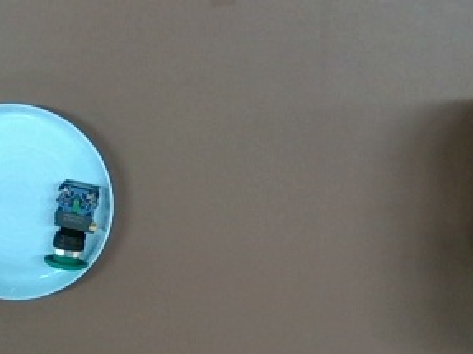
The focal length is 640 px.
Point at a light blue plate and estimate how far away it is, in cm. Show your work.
Pixel: (15, 196)
Endpoints: (14, 104), (14, 300)
Size in the image = 300 − 104 = 196 px
Real size ≈ 18.4 cm
Distance from the camera = focal length × real size / size in the image = 640 × 18.4 / 196 = 60.1 cm
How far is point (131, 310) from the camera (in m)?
0.619
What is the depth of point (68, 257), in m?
0.584
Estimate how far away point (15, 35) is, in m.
0.591
